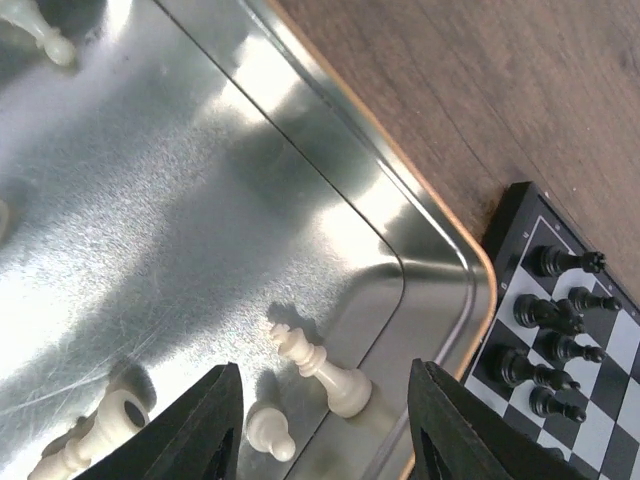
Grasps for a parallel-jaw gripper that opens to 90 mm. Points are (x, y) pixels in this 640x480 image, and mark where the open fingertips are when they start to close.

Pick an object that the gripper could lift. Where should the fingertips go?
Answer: [[531, 342], [532, 282]]

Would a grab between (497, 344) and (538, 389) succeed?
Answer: Yes

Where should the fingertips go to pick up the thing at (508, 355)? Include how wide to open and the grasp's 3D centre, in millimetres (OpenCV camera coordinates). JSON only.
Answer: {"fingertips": [[488, 345], [545, 388]], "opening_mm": 49, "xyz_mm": [94, 61, 189]}

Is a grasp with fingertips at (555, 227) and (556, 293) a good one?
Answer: Yes

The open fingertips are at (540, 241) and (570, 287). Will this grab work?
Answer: Yes

